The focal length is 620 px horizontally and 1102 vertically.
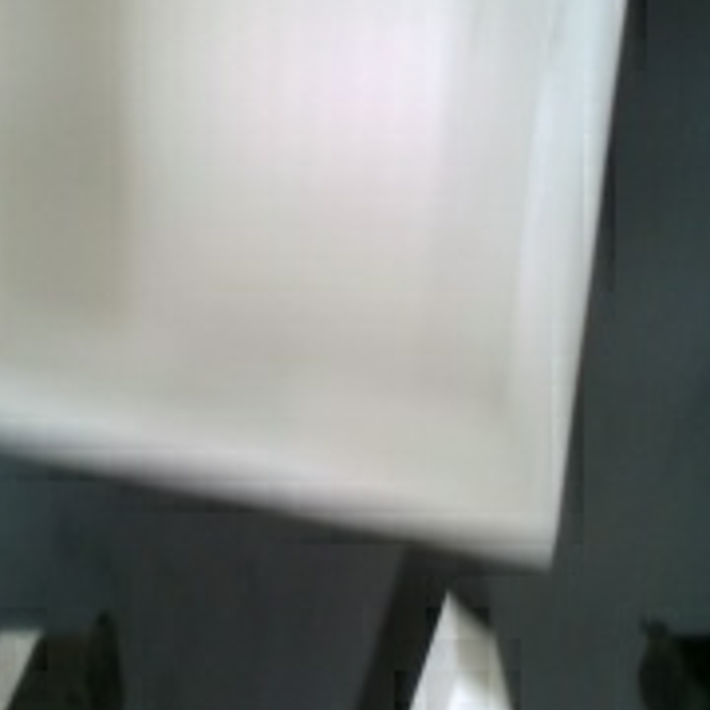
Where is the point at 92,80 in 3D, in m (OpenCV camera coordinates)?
(-0.090, -0.053, 0.213)

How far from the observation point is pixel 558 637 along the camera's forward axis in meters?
0.24

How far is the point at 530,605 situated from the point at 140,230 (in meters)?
0.17

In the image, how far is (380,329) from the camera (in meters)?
0.23

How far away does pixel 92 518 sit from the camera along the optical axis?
23.5cm

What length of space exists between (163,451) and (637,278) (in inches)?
6.87

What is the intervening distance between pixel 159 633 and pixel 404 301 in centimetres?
11.9

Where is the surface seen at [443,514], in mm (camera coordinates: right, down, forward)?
(33, 34, 235)

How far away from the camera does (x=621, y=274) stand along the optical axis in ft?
0.73

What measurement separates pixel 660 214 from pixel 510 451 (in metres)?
0.07

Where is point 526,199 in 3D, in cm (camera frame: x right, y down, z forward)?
(6.0, -3.1, 22.0)

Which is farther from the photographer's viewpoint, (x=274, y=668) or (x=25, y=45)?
(x=274, y=668)

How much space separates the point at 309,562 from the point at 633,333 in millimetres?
127

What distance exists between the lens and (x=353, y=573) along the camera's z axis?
9.37 inches

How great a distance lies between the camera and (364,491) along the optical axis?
9.21 inches

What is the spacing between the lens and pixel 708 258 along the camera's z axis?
0.22 metres

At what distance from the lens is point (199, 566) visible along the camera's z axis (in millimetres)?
238

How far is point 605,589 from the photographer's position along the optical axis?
0.24m

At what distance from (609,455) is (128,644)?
0.19m
